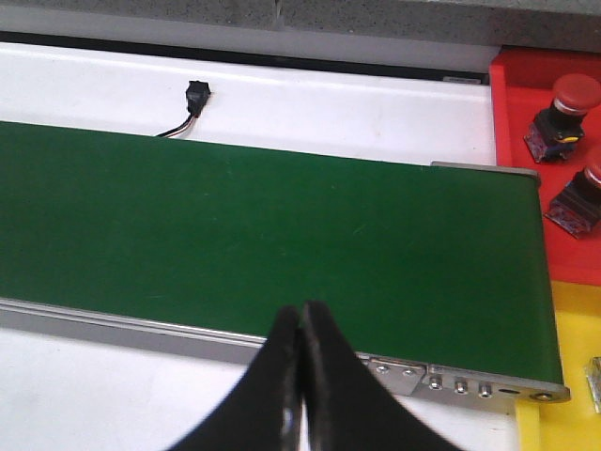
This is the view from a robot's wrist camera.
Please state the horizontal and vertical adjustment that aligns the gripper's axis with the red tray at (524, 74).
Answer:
Right 22.0 centimetres, then up 3.8 centimetres
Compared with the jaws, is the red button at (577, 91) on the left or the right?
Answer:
Right
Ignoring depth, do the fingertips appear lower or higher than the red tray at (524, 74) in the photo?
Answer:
Lower
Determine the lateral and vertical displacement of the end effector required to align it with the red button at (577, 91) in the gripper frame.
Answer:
Right 21.6 centimetres, then up 3.3 centimetres
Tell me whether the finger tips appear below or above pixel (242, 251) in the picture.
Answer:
Below
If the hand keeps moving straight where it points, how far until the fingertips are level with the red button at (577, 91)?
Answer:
About 28.3 centimetres
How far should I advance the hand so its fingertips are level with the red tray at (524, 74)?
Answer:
About 38.7 centimetres
